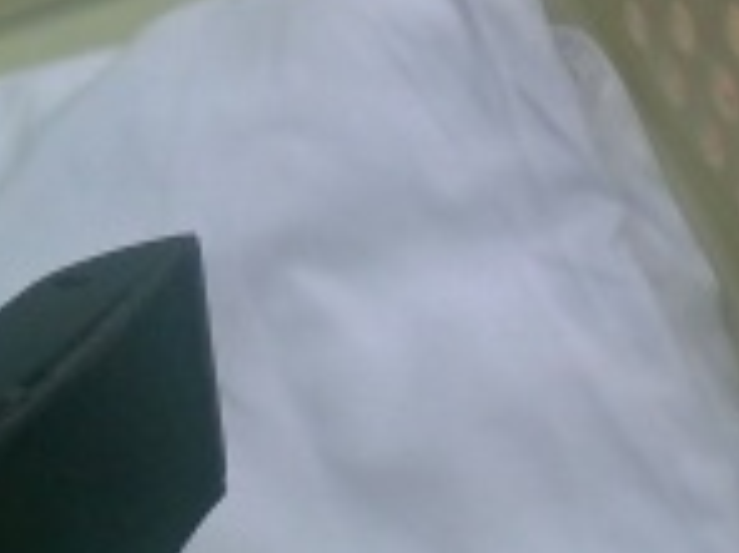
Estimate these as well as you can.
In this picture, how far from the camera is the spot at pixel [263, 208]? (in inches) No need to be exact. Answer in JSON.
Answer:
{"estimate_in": 7}
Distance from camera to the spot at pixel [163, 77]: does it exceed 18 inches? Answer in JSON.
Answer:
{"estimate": false}
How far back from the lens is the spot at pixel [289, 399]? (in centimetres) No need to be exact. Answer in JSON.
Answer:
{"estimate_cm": 18}
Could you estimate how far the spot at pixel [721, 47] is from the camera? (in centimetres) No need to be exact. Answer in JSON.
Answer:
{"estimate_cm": 17}
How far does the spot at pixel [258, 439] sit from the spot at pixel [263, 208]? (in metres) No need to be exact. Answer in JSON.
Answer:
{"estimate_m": 0.04}
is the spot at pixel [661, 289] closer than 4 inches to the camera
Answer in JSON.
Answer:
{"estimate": false}
